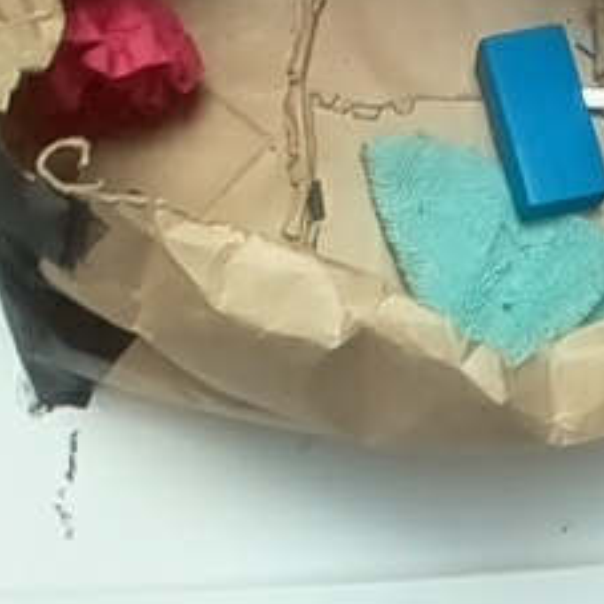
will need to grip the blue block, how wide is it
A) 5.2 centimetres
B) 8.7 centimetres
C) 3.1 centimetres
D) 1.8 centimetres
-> C
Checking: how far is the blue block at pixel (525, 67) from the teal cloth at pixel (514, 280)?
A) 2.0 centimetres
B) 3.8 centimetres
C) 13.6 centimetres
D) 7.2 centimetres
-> D
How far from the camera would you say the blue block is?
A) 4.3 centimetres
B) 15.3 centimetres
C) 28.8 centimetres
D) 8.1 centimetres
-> C
